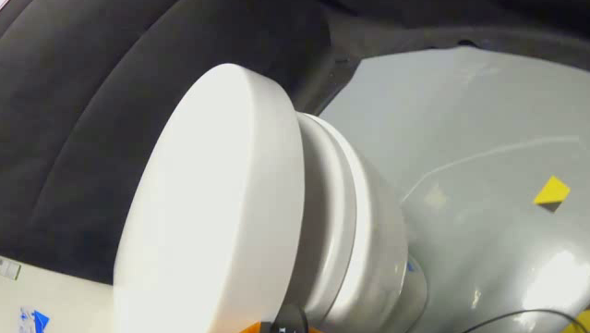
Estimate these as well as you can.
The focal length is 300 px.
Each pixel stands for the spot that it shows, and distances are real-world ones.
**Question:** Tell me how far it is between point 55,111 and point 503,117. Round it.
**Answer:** ~99 cm

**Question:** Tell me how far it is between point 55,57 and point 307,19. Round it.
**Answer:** ~71 cm

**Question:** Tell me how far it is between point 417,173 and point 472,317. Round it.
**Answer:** ~31 cm

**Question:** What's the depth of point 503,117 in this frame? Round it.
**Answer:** The depth is 47 cm.

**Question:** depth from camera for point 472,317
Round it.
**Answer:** I'd say 35 cm.

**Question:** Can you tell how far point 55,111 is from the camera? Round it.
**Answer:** Around 57 cm.

